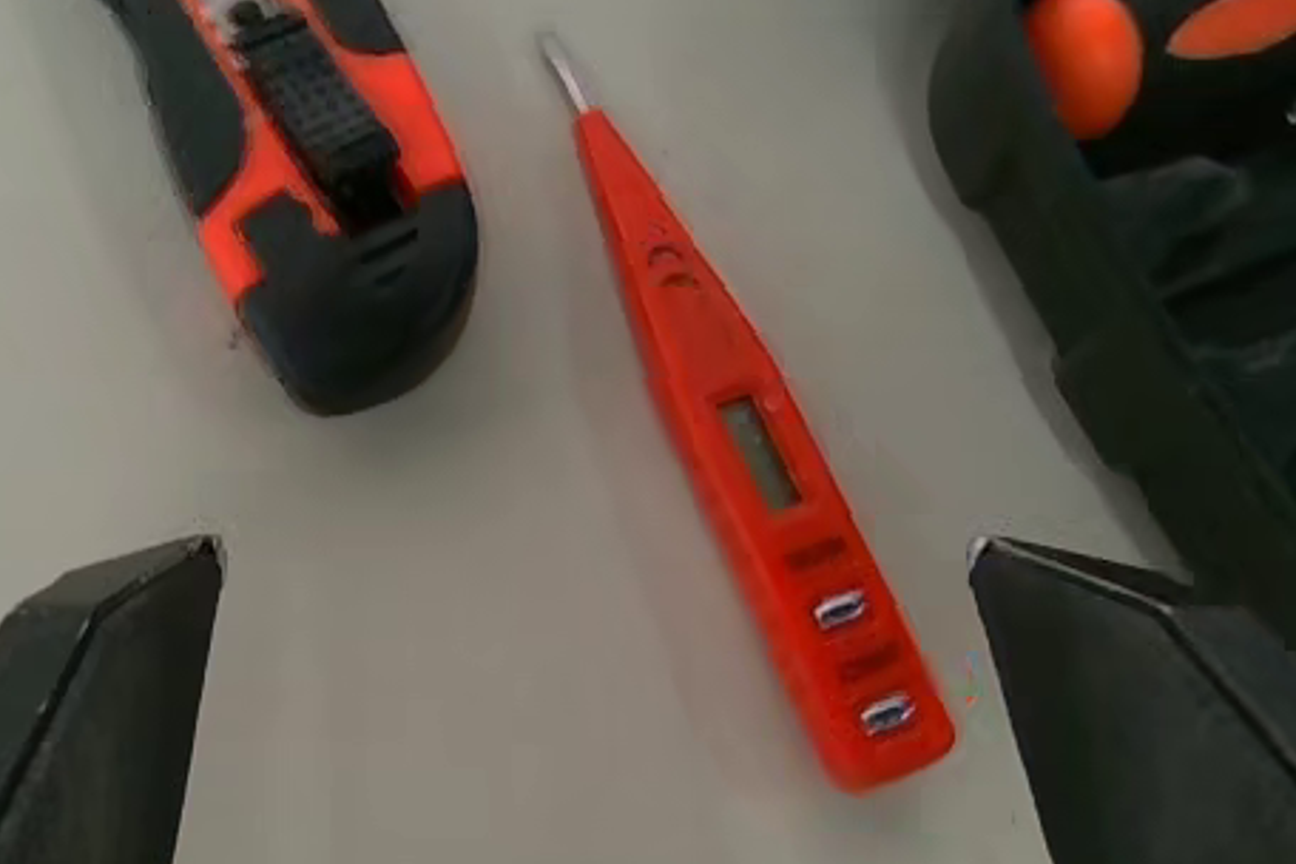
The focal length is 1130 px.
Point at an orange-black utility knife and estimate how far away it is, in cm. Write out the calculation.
Location: (305, 143)
Edges: (161, 135), (396, 33)
Size in the image = sqrt((396 - 161)**2 + (135 - 33)**2) = 256 px
Real size ~ 3.7 cm
Distance = focal length * real size / size in the image = 1130 * 3.7 / 256 = 16.3 cm
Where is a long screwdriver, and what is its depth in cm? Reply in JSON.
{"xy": [842, 649], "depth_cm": 14.7}
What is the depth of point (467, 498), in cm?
15.7
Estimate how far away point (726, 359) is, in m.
0.158
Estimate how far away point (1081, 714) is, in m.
0.086
